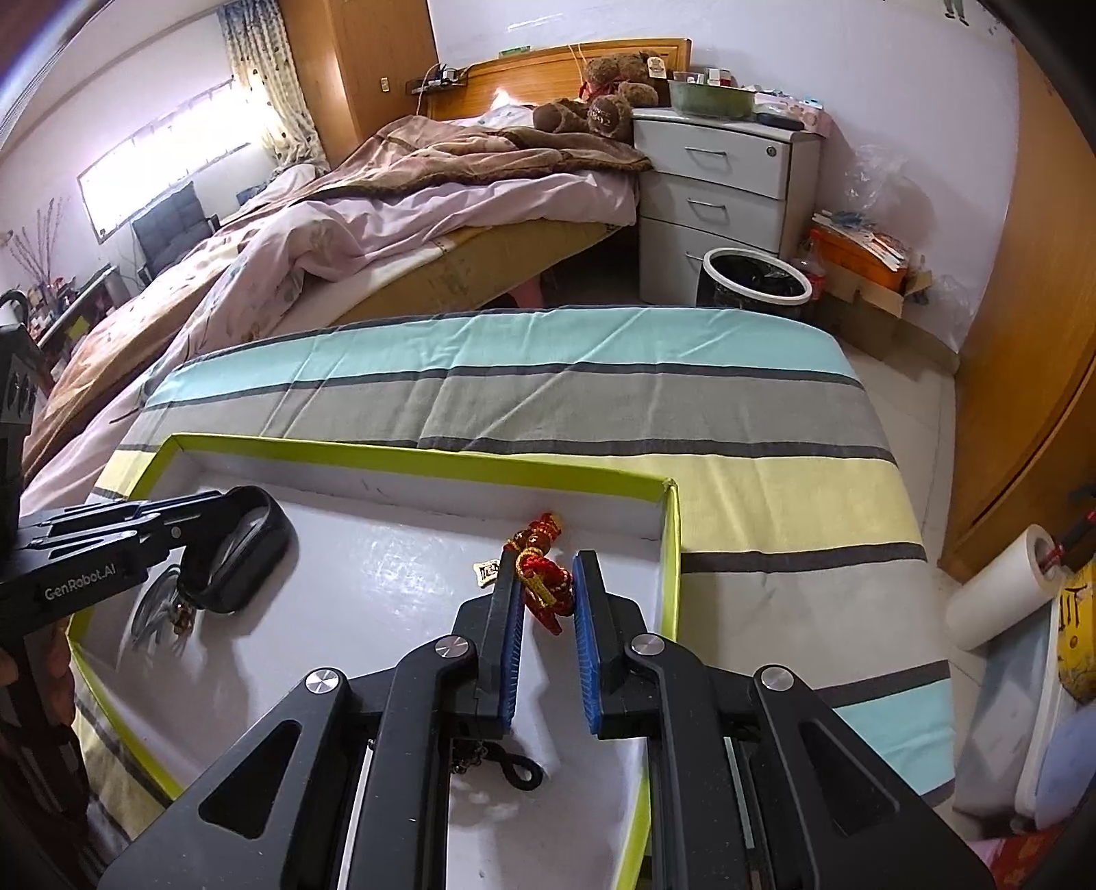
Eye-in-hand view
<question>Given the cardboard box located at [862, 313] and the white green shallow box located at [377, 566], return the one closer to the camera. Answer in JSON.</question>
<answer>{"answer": "white green shallow box"}</answer>
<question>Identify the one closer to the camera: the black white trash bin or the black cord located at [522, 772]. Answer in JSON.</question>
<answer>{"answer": "black cord"}</answer>
